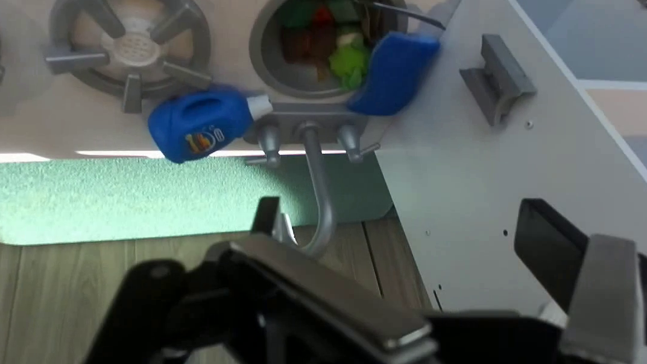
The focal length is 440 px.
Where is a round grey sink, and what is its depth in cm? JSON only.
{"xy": [258, 46], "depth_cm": 40.9}
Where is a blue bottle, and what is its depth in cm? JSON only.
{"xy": [201, 122], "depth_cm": 41.8}
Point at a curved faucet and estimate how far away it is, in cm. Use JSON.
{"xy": [321, 192], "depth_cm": 46.9}
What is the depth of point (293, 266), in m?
0.098
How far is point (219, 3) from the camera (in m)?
0.370
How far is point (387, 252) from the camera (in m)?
0.951
